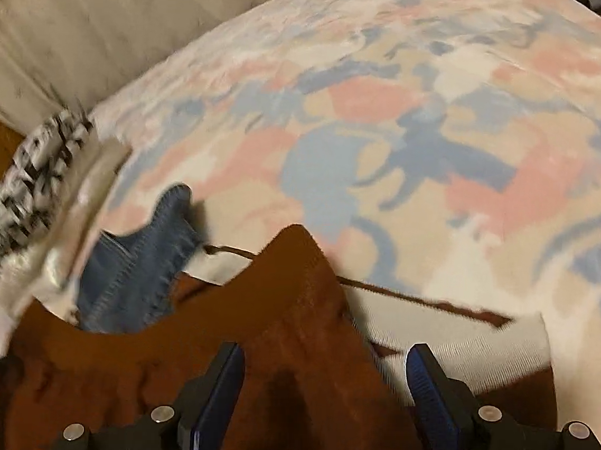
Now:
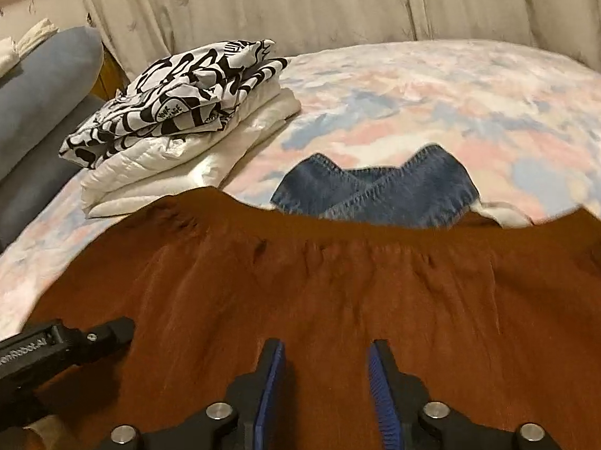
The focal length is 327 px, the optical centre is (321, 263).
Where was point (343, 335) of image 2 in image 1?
hidden
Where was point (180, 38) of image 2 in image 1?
[60, 86]
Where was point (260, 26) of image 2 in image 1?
[125, 44]
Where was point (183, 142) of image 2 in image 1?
[27, 253]
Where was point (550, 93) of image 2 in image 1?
[394, 11]
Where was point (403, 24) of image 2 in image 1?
out of view
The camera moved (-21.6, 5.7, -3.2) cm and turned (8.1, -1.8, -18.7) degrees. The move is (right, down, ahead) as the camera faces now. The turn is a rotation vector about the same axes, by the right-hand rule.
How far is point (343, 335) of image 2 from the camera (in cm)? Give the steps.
Match in image 1: hidden, so can't triangulate
Depth ≈ 20.2 cm
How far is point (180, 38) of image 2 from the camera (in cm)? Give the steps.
Match in image 1: (60, 86)
Lens distortion: too large to triangulate
Depth ≈ 123.9 cm
